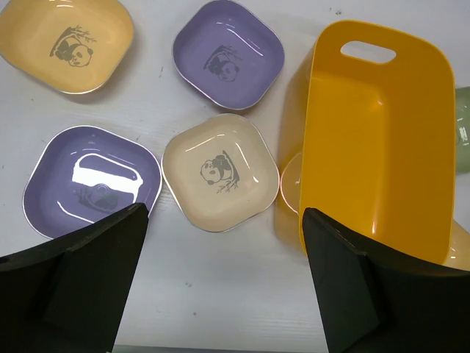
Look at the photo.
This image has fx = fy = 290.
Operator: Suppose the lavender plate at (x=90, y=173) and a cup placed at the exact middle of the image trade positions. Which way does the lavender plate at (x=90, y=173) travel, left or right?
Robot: Right
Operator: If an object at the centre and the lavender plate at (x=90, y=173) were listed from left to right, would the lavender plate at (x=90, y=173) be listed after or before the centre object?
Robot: Before
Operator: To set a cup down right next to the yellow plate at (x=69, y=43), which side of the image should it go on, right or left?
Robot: Left
